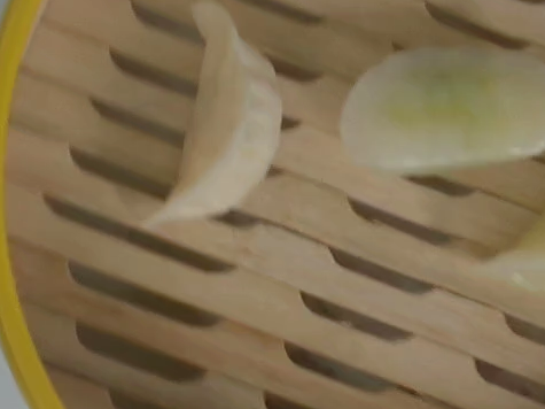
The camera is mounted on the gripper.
Find the distance between the spot at (459, 62) and the camera.
Answer: 0.261 m
What's the straight distance from the spot at (398, 14) over to the spot at (359, 300)?
Answer: 0.073 m
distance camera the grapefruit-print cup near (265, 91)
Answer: There isn't a grapefruit-print cup in this view.
Guess how far the dumplings near (231, 124) is from the lens.
Answer: 0.244 m
